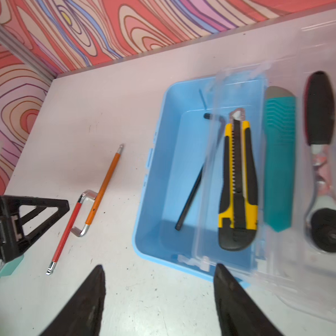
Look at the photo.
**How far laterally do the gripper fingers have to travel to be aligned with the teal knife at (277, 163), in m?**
0.132 m to the right

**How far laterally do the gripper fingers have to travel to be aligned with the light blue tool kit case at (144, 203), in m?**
0.014 m to the left

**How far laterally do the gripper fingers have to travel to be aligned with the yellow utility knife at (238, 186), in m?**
0.094 m to the right

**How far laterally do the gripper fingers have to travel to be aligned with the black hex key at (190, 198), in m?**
0.062 m to the right

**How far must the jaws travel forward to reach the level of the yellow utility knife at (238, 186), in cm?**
about 11.5 cm

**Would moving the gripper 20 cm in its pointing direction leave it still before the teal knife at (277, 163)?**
no

